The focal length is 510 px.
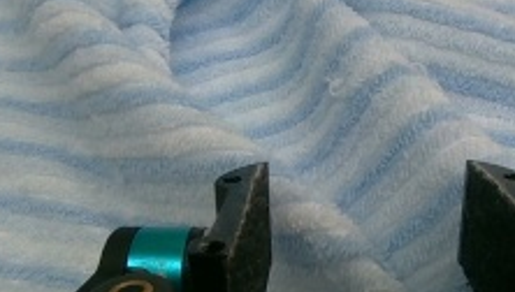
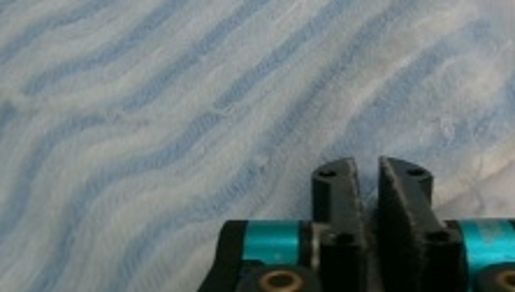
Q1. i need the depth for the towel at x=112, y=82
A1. From the lens, the towel at x=112, y=82 is about 12.7 cm away.

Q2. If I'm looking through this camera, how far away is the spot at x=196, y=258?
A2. The camera sees the spot at x=196, y=258 at a depth of 9.6 cm.

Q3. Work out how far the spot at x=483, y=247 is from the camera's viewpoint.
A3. The range from the camera to the spot at x=483, y=247 is 7.1 cm.

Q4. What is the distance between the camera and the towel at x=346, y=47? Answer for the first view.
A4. The towel at x=346, y=47 is at a depth of 15.2 cm.

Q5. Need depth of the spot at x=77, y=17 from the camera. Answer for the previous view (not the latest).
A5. The spot at x=77, y=17 sits 17.6 cm from the camera.

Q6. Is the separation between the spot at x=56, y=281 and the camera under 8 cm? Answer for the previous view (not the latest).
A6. No

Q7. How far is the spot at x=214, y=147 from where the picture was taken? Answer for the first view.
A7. The depth of the spot at x=214, y=147 is 12.9 cm.

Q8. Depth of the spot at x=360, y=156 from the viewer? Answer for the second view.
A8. Relative to the camera, the spot at x=360, y=156 sits at a depth of 10.1 cm.

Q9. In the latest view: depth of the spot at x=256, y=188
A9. Along the camera's viewing axis, the spot at x=256, y=188 is 10.2 cm out.

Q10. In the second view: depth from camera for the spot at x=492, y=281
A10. The spot at x=492, y=281 lies at roughly 6.1 cm from the camera.

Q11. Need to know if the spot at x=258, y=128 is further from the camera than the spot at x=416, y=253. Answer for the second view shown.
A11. Yes

